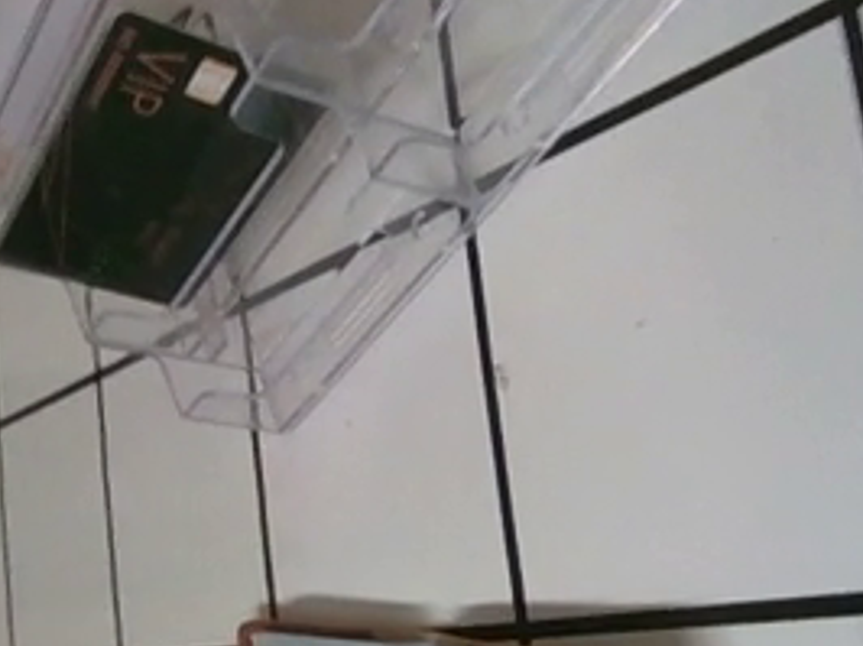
Suppose the picture is shown in a mirror. Does the dark card seen at x=160, y=163 then appear on the left?
Answer:
No
Which side of centre would the dark card seen at x=160, y=163 appear on in a copy of this photo wrongly mirrored left-to-right twice, right or left?
Answer:
Left
